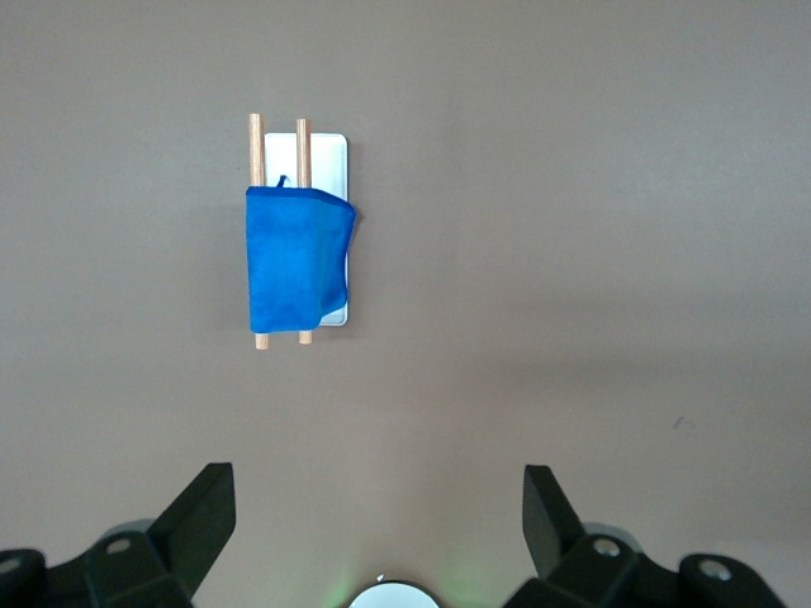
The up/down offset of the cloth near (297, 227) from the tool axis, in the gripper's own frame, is 117 millimetres up.
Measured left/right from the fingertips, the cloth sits 108 millimetres left.
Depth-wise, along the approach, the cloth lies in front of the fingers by 363 millimetres.
